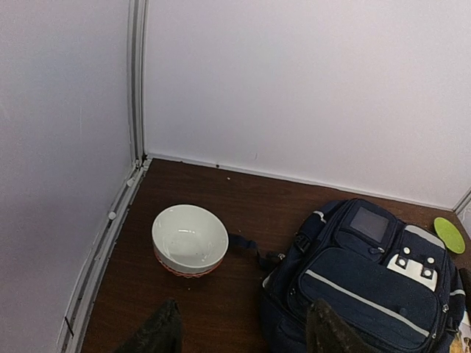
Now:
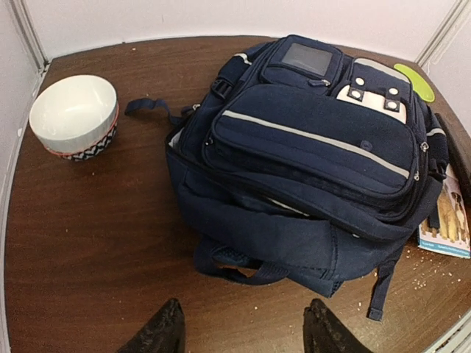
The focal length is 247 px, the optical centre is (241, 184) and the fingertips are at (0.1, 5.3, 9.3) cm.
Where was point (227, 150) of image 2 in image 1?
[305, 302]
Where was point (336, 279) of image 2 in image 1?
out of view
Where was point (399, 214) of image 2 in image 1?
out of view
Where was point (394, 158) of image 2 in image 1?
[420, 322]
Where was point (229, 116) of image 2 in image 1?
[310, 275]
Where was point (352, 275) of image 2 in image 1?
out of view
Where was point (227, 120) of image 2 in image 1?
[309, 279]
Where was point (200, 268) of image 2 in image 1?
out of view
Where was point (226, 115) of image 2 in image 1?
[308, 274]
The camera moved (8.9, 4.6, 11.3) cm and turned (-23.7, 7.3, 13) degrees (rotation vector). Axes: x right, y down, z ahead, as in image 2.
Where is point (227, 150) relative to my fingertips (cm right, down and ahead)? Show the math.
In image 1: (305, 302)
Lens distortion: too large to triangulate
Depth by eye ≈ 26.6 cm
Right of the camera = (x - centre x) · depth / focal length = (227 - 241) · 26.6 / 247 = -1.5 cm
Down from the camera = (y - centre y) · depth / focal length = (150 - 184) · 26.6 / 247 = -3.7 cm
Offset = (right, down, depth) - fingertips = (-1.5, -3.7, 26.6) - (0.1, 5.3, 9.3) = (-1.6, -9.0, 17.3) cm
Between the fingers? no
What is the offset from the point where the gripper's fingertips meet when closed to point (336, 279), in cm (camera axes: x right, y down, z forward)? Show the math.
In image 1: out of view, so can't triangulate
Depth by eye ≈ 19.0 cm
Right of the camera ≈ 8.1 cm
Down from the camera ≈ 8.1 cm
Offset = (right, down, depth) - fingertips = (8.1, 8.1, 19.0) - (0.1, 5.3, 9.3) = (8.0, 2.8, 9.7) cm
Between the fingers? no
